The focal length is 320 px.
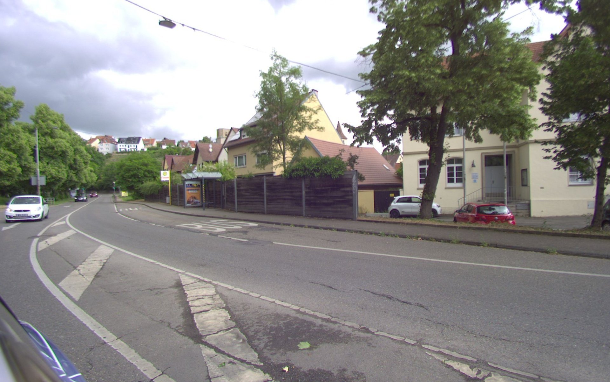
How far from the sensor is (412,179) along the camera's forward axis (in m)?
24.6

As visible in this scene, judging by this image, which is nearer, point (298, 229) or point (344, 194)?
point (298, 229)

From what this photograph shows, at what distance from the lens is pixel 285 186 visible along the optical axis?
53.7 feet

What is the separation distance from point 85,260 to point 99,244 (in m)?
2.59

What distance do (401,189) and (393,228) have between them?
2086cm

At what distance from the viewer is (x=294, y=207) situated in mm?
15820

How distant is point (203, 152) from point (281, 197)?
44.8 m

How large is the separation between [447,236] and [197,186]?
21906 millimetres

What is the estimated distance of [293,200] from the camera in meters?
16.0

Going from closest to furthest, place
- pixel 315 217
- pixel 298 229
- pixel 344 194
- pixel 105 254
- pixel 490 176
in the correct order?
1. pixel 105 254
2. pixel 298 229
3. pixel 344 194
4. pixel 315 217
5. pixel 490 176

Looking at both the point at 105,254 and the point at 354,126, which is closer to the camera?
the point at 105,254

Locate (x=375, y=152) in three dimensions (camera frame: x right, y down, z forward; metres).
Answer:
(9.27, -4.49, 38.99)

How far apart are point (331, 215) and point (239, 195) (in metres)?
7.48

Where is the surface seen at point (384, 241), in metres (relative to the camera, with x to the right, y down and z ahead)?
(2.44, 1.43, 9.13)

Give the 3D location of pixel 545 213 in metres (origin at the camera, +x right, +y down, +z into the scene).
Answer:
(14.93, 1.37, 19.29)

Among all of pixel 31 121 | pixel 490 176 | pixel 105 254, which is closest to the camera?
pixel 105 254

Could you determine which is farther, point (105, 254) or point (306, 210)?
point (306, 210)

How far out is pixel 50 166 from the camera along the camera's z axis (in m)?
48.4

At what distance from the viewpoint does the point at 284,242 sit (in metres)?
9.68

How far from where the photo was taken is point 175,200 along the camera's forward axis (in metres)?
30.9

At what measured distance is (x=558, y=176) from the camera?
19.1 meters

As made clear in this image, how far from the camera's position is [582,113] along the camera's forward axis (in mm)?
8930

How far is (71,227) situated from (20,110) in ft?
101
